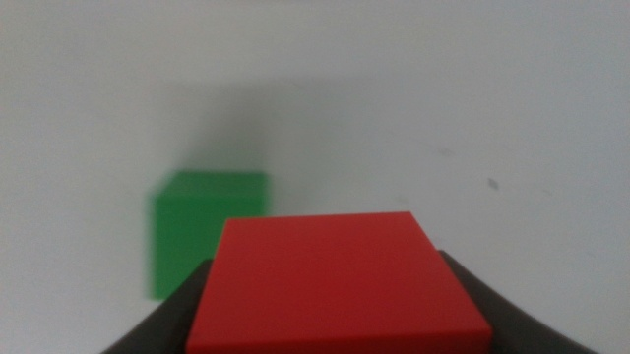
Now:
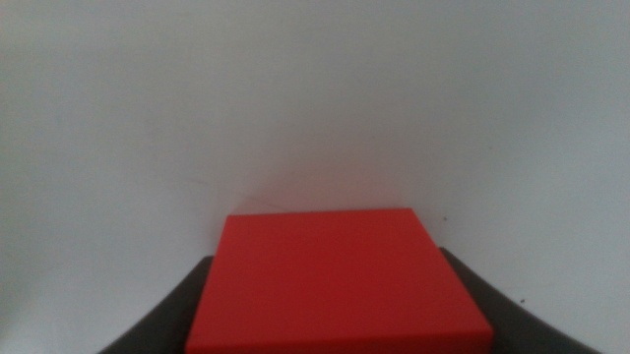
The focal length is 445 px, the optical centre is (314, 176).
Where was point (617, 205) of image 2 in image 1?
[582, 141]
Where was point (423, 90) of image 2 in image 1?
[483, 89]
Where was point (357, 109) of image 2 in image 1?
[455, 99]
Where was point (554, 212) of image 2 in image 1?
[551, 146]
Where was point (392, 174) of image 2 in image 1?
[472, 129]
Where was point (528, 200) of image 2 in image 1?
[537, 139]
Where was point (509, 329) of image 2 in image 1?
on the gripper
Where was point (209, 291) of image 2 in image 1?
on the gripper
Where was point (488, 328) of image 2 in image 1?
on the gripper
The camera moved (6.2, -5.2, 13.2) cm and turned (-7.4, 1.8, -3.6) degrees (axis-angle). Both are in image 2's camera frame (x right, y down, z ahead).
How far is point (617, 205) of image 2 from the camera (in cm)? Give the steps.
In image 1: (582, 141)
Lens distortion: small
With the camera's turn undone = (582, 141) rotated by (7.4, -1.8, 3.6) degrees = (571, 100)
Disparity in y = 100 - 205 = -105 px
Pixels from centre = 100 - 176 = -76 px
Depth = (focal length * move down - pixels from centre * move ahead) / disparity = (445 * (-5.2) - (-76) * 13.2) / (-105) = (-2314 - (-1003.2)) / (-105) = -1310.8 / (-105) = 12.5 cm
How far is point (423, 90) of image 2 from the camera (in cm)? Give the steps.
In image 1: (483, 89)
Lens distortion: small
With the camera's turn undone = (483, 89) rotated by (7.4, -1.8, 3.6) degrees = (479, 40)
Disparity in x = 479 - 423 = 56 px
Pixels from centre = 479 - 314 = 165 px
Depth = (focal length * move right - pixels from centre * move ahead) / disparity = (445 * 6.2 - 165 * 13.2) / 56 = (2759 - 2178) / 56 = 581 / 56 = 10.4 cm
